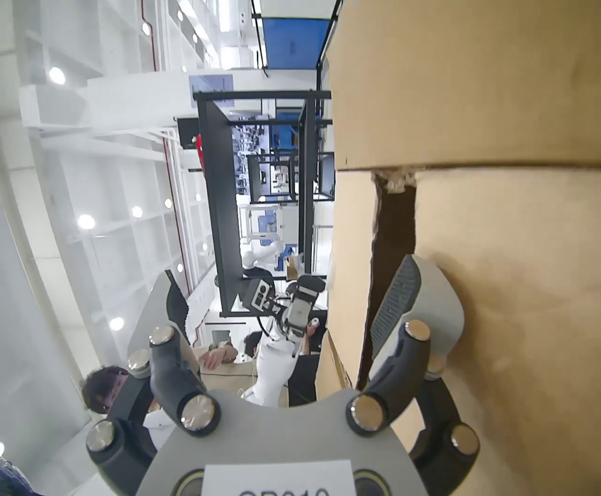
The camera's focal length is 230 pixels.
- proximity winner the point at (432, 145) vs the point at (154, 371): the point at (154, 371)
- the point at (190, 123) or the point at (458, 168) in front: the point at (458, 168)
- farther one between the point at (468, 304) and the point at (121, 79): the point at (121, 79)
- direct distance the point at (154, 371)–the point at (432, 145): 13 centimeters
- the point at (58, 296) depth from viewpoint: 307 centimeters
